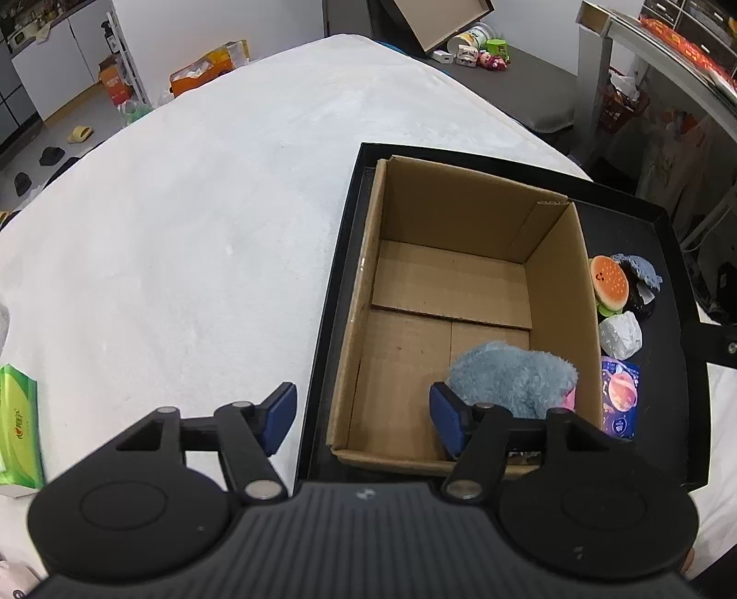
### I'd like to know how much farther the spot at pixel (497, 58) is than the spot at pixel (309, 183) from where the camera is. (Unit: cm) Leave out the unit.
20.7

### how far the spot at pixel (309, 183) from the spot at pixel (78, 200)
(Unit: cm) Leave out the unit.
38.2

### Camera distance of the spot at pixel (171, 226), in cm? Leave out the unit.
33.5

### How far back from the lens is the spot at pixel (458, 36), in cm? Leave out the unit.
56.2

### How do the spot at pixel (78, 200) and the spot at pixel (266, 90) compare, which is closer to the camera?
spot at pixel (78, 200)

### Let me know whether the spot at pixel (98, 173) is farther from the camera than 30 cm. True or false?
True.

